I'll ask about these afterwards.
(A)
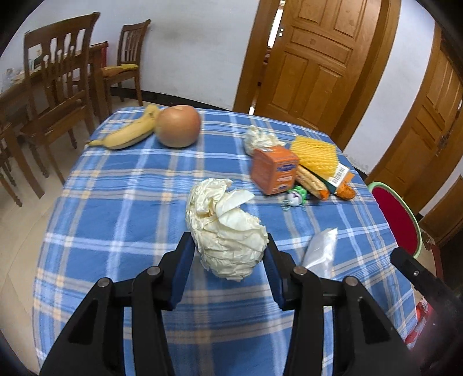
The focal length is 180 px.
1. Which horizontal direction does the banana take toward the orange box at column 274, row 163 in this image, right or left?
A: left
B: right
B
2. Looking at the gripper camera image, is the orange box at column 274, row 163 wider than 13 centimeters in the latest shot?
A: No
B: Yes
A
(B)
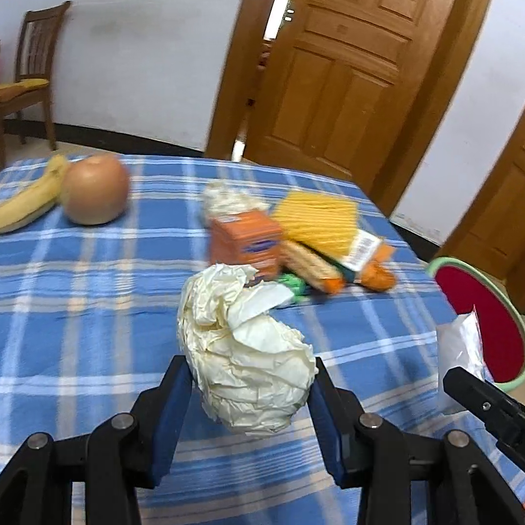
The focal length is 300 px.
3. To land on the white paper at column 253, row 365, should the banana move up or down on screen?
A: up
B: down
B
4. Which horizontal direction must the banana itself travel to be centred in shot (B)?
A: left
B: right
B
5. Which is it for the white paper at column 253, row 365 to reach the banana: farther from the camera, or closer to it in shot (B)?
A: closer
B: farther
B
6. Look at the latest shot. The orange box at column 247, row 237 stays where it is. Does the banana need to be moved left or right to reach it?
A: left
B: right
B
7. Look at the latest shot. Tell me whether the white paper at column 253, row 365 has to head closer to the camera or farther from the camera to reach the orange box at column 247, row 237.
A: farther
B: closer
A
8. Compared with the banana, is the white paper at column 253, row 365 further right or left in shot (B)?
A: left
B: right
B
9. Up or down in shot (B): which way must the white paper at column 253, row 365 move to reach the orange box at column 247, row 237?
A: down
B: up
B
